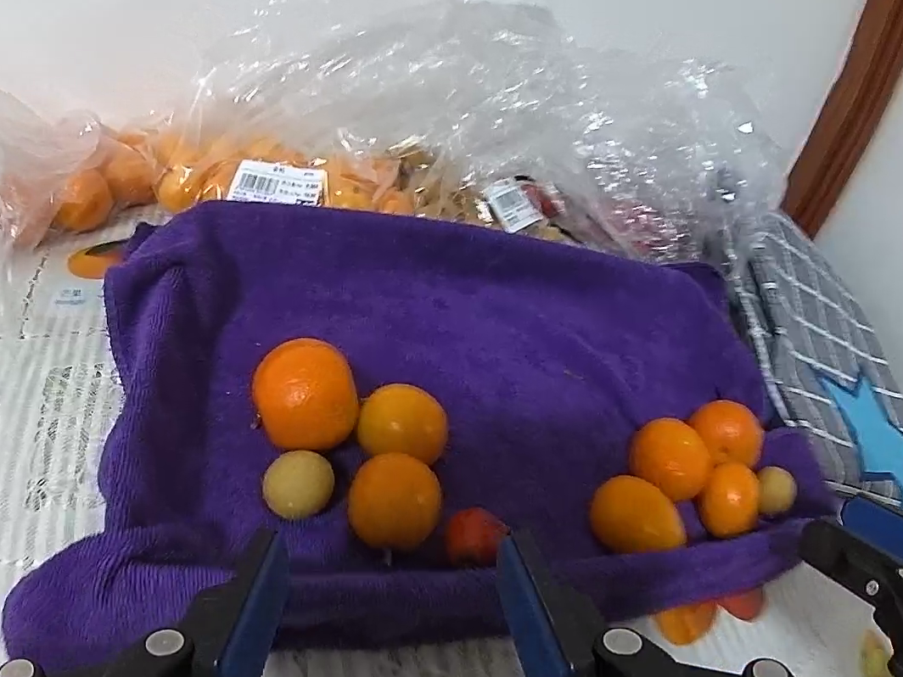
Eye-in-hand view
Which of the small red fruit located at column 474, row 535 or the yellow-green fruit located at column 298, row 484 could be slid right, as the camera sees it, without getting any closer to the other? the small red fruit
If the yellow-green fruit located at column 298, row 484 were moved slightly rightward in the frame, would it get farther from the small red fruit located at column 474, row 535 in the image? no
